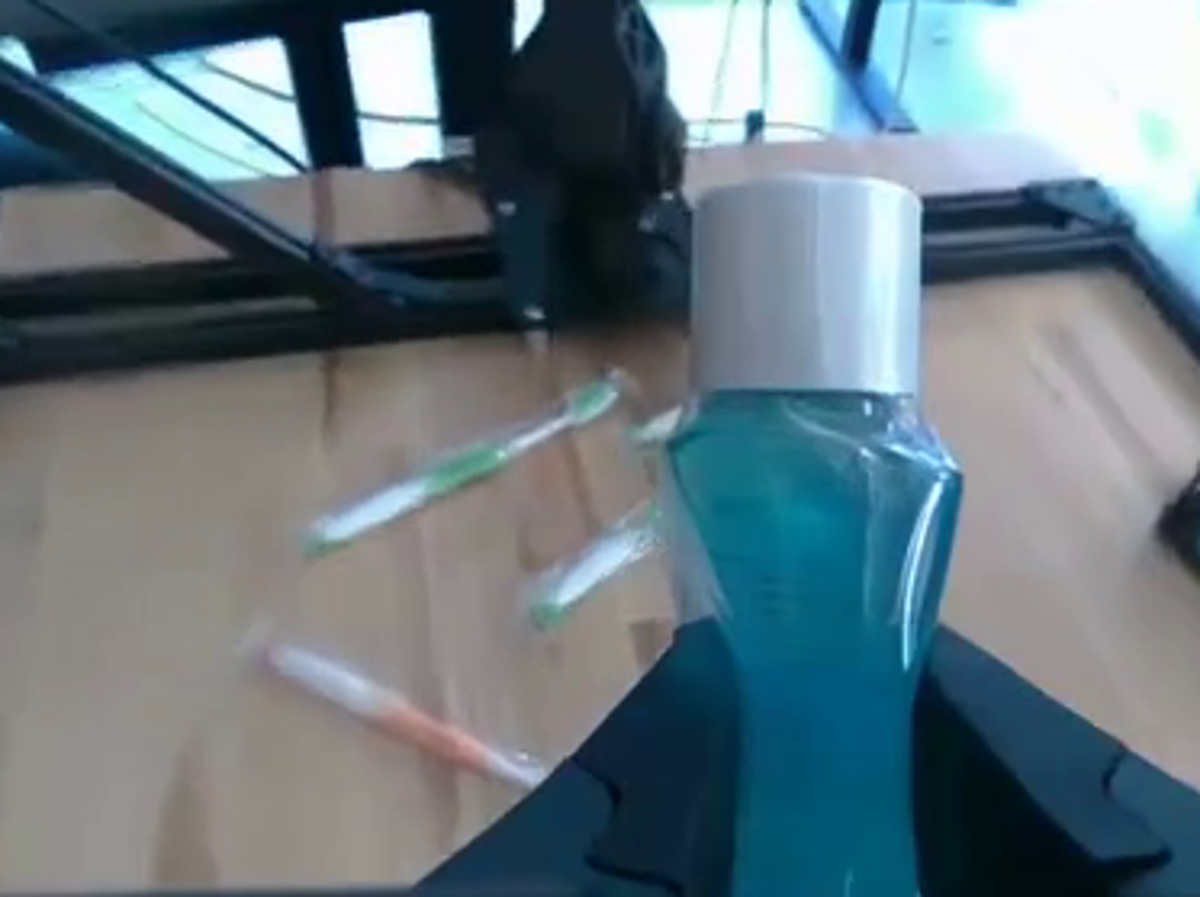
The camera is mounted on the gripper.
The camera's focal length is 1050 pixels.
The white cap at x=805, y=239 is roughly 22 mm across.
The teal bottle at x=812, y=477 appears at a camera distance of 95 mm.
